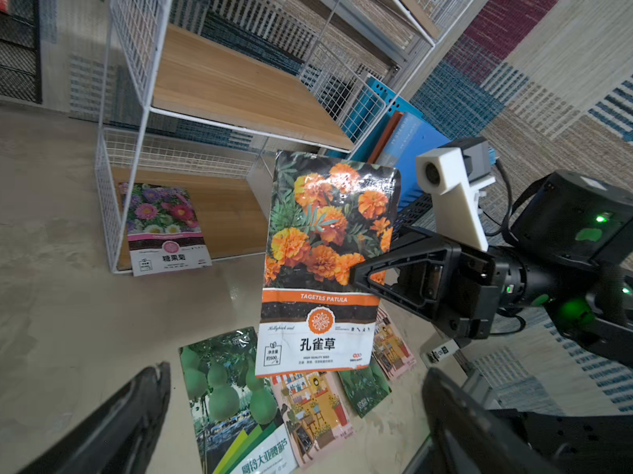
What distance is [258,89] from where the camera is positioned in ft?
1.119

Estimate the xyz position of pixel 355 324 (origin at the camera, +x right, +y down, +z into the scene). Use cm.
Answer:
(3.3, 7.2, 23.9)

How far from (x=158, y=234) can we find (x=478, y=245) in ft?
1.374

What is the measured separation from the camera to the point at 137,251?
364mm

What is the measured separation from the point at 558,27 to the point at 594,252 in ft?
2.052

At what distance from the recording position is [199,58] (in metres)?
0.296

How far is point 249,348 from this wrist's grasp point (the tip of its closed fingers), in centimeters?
32.9

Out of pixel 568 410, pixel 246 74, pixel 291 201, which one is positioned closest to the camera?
pixel 291 201

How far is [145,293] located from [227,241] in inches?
6.20

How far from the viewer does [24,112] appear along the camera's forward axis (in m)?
0.401

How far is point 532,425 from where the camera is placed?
408 millimetres

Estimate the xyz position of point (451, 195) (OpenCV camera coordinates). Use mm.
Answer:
(112, -33, 235)

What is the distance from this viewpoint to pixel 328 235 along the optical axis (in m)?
0.214

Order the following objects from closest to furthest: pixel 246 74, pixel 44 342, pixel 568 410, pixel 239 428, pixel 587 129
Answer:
pixel 44 342, pixel 239 428, pixel 246 74, pixel 587 129, pixel 568 410

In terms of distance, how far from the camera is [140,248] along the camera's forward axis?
368 millimetres

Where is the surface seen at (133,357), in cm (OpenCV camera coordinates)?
(-21.9, 13.5, 30.2)

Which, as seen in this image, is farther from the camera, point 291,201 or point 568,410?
point 568,410

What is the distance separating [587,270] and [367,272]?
0.175m

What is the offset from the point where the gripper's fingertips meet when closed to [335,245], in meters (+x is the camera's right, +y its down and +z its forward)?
(0.022, -0.042, 0.122)

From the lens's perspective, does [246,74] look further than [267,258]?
Yes

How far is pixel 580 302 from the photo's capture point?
0.249 m

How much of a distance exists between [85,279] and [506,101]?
88.5cm

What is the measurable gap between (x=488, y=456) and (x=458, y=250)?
6.88 inches

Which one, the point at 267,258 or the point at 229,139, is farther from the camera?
the point at 229,139

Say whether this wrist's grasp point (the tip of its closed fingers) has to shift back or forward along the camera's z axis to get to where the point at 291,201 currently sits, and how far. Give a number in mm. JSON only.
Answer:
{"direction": "forward", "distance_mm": 106}

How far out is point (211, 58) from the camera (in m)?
0.317

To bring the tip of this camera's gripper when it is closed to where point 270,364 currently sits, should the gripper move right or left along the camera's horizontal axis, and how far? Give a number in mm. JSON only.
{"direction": "left", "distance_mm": 29}
